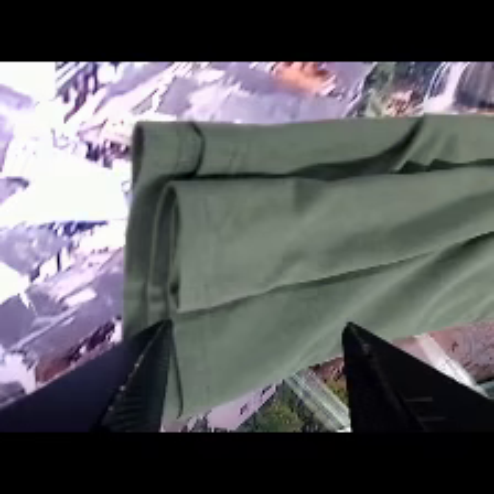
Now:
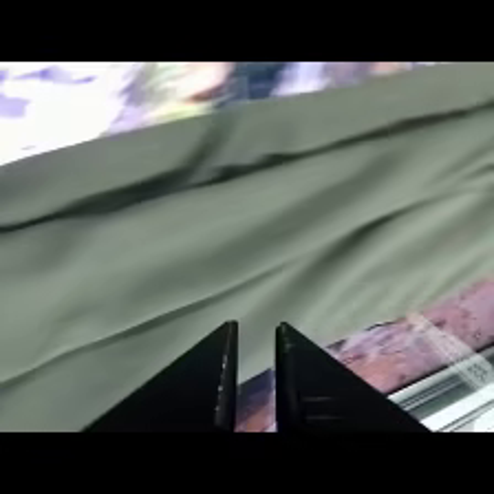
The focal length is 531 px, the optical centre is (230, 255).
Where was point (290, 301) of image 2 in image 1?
[413, 287]
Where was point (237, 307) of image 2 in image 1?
[377, 283]
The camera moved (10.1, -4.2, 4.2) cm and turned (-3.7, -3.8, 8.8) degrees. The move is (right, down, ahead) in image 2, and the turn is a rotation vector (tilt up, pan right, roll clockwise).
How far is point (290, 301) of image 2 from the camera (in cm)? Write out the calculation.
Match in image 1: (413, 287)
Lens distortion: small
Corrected for the turn = (413, 287) rotated by (3.7, 3.8, -8.8) degrees = (453, 221)
Shift in x = 453 − 290 = 163 px
Pixels from centre = 453 − 230 = 223 px
Depth = (focal length × move right − pixels from centre × move ahead) / shift = (531 × 10.1 − 223 × 4.2) / 163 = (5363.1 − 936.6) / 163 = 4426.5 / 163 = 27.2 cm
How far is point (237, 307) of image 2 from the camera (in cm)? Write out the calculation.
Match in image 1: (377, 283)
Lens distortion: small
Corrected for the turn = (377, 283) rotated by (3.7, 3.8, -8.8) degrees = (416, 223)
Shift in x = 416 − 237 = 179 px
Pixels from centre = 416 − 230 = 186 px
Depth = (focal length × move right − pixels from centre × move ahead) / shift = (531 × 10.1 − 186 × 4.2) / 179 = (5363.1 − 781.2) / 179 = 4581.9 / 179 = 25.6 cm
